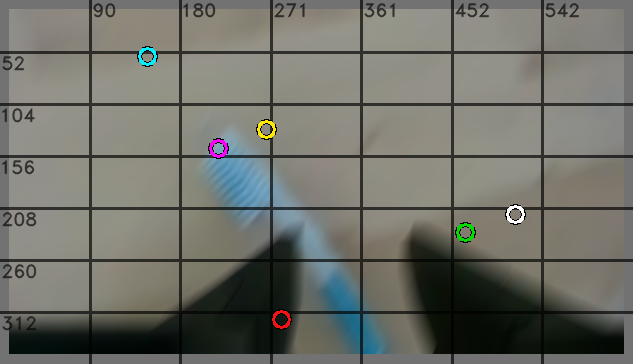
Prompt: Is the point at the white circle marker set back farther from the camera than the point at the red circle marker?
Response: Yes.

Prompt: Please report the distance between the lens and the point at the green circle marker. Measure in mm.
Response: 153 millimetres from the camera.

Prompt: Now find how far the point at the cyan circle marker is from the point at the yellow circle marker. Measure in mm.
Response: Straight line: 51 millimetres.

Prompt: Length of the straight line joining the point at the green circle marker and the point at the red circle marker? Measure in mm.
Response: About 100 millimetres apart.

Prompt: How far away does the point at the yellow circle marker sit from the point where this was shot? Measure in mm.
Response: The depth is 142 millimetres.

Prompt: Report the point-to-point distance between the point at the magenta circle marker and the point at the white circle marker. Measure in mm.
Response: My estimate is 126 millimetres.

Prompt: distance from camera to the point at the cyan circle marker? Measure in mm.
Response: Estimated at 136 millimetres.

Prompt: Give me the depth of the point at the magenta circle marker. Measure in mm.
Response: Estimated at 137 millimetres.

